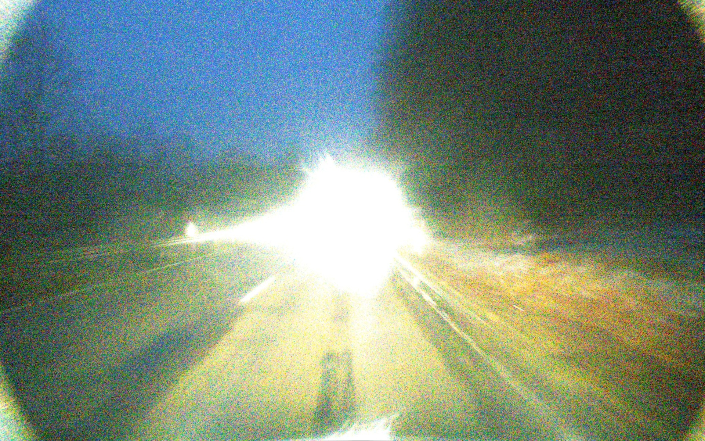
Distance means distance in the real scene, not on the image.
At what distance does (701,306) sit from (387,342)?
356 cm

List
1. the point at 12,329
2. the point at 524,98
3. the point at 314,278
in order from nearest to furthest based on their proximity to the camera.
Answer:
the point at 12,329
the point at 314,278
the point at 524,98

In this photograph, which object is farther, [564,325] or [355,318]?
[355,318]

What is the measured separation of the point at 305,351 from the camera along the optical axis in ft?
23.0

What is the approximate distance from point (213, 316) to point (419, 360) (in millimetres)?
3912

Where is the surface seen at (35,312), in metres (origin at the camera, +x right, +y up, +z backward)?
(-5.23, -1.47, -9.59)

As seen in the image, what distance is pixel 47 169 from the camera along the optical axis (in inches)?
1532

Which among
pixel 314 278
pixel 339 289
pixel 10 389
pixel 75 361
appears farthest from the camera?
pixel 314 278

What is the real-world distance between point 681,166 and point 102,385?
12.0 metres

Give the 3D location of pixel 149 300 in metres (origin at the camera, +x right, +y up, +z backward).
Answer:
(-3.88, -1.48, -11.03)

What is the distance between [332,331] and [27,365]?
3.69 metres

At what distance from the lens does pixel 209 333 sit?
7.79m

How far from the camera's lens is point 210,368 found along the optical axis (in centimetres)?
618

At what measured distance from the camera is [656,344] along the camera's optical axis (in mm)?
6035

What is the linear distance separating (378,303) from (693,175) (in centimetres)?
713

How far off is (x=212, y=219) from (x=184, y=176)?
53756 mm

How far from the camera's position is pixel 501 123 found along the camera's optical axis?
91.4 ft

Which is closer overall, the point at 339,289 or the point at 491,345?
the point at 491,345

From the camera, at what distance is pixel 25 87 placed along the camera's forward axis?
39.1 meters

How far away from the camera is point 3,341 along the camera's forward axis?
7379 millimetres

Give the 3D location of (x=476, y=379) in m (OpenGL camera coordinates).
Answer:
(1.20, -1.57, -6.01)

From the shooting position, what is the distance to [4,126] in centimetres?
3172

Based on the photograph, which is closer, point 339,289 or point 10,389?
point 10,389
